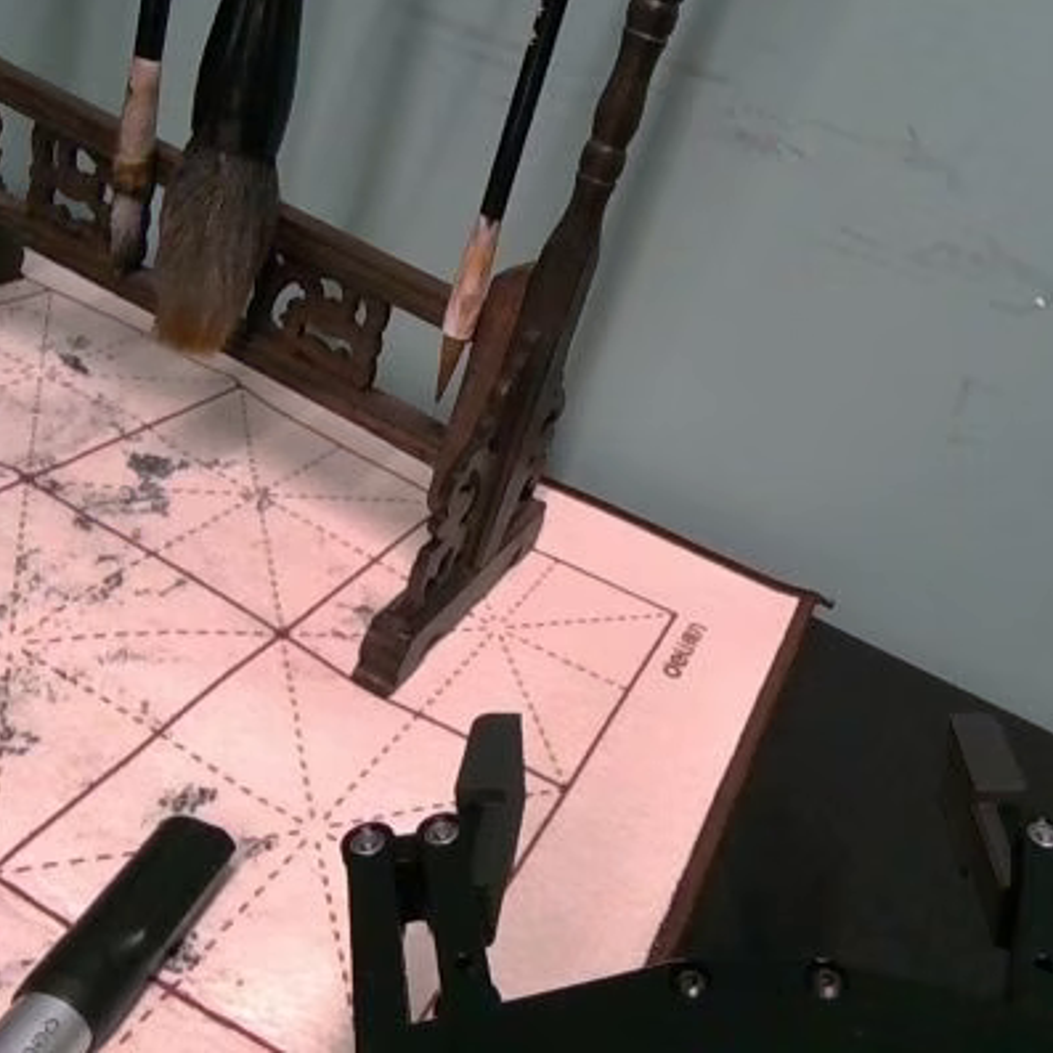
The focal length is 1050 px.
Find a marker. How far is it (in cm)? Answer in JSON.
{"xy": [112, 948], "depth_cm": 20.8}
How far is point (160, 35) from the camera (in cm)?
30.7
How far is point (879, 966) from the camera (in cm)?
28.3
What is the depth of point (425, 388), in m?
0.43
